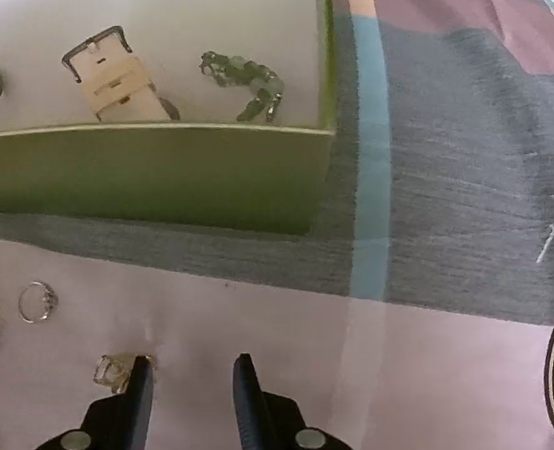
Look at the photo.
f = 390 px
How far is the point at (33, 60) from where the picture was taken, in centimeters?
19.6
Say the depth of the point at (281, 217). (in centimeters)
14.0
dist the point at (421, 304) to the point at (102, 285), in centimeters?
13.1
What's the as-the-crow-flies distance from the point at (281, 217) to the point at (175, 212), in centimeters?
4.0
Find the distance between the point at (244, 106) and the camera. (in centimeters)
17.5
